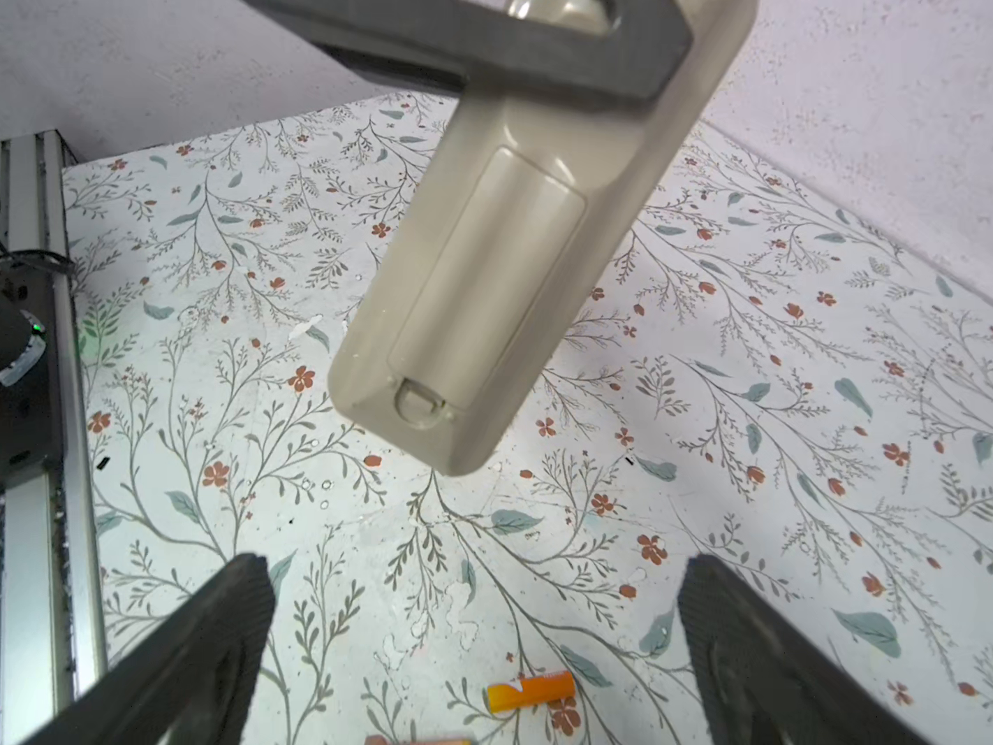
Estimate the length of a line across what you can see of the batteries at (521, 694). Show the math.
Actual span: about 4.5 cm
Edges: (485, 702), (574, 684)
Span in the image = sqrt((574 - 485)^2 + (702 - 684)^2) = 91 px
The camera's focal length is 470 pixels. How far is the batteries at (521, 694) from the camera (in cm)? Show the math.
Distance from the camera = focal length * actual span / span in the image = 470 * 4.5 / 91 = 23.2 cm
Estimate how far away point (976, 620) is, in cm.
26.8
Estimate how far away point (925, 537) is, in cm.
29.5
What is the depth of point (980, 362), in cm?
38.9
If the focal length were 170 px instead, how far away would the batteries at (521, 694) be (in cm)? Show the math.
Distance from the camera = focal length * actual span / span in the image = 170 * 4.5 / 91 = 8.4 cm
